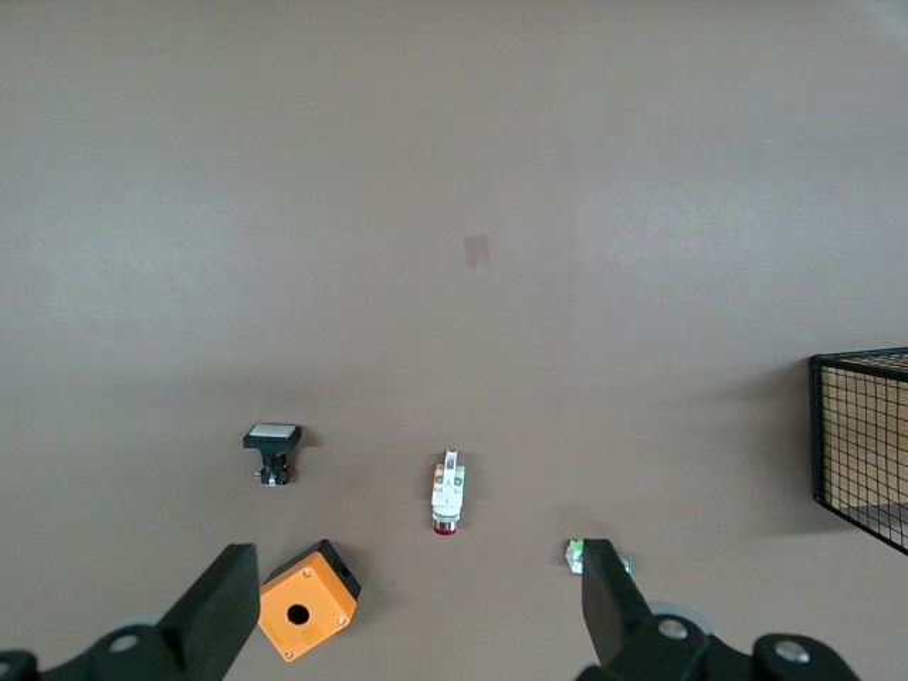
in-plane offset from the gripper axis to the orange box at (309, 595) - 13.3cm left / 20.8cm down.
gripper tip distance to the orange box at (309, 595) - 42.4cm.
